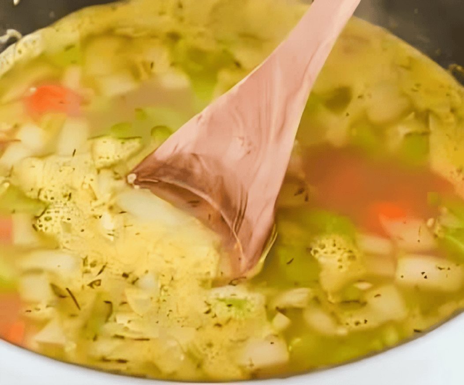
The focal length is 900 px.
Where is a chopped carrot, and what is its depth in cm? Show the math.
Position in the image: (52, 100)
Opposite edges: (24, 102), (80, 100)
Size in pixels = sqrt((80 - 24)^2 + (102 - 100)^2) = 56 px
Actual size: about 2.3 cm
Distance = focal length * actual size / size in pixels = 900 * 2.3 / 56 = 37.0 cm
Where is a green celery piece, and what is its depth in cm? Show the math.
Position in the image: (330, 224)
Opposite edges: (307, 217), (355, 230)
Size in pixels = sqrt((355 - 307)^2 + (230 - 217)^2) = 50 px
Actual size: about 1.8 cm
Distance = focal length * actual size / size in pixels = 900 * 1.8 / 50 = 32.4 cm
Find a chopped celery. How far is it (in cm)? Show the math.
Position in the image: (98, 316)
Opposite edges: (88, 338), (106, 296)
Size in pixels = sqrt((106 - 88)^2 + (338 - 296)^2) = 46 px
Actual size: about 1.5 cm
Distance = focal length * actual size / size in pixels = 900 * 1.5 / 46 = 29.3 cm
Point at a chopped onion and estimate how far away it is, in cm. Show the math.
Position in the image: (51, 262)
Opposite edges: (21, 260), (78, 266)
Size in pixels = sqrt((78 - 21)^2 + (266 - 260)^2) = 57 px
Actual size: about 2.0 cm
Distance = focal length * actual size / size in pixels = 900 * 2.0 / 57 = 31.6 cm
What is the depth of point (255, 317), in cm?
30.2
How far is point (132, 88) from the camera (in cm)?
38.2
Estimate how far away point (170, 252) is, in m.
0.319
